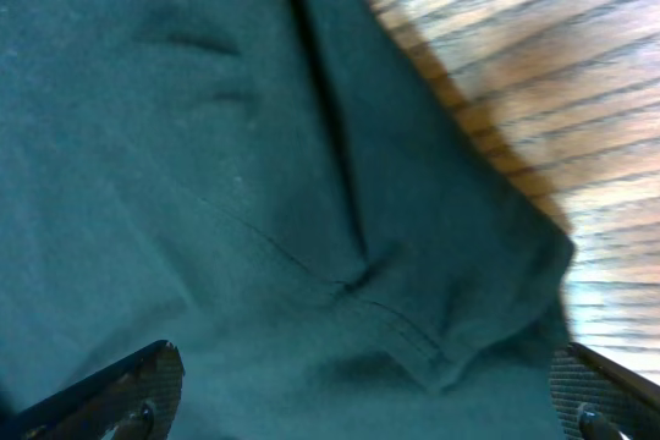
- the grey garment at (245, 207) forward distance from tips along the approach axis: 2.7 in.
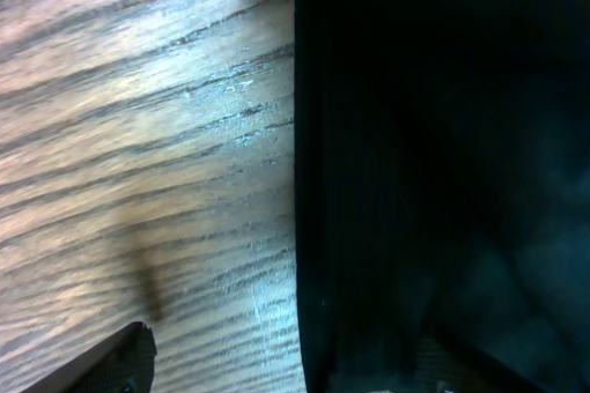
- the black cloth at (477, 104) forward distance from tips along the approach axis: 0.3 in.
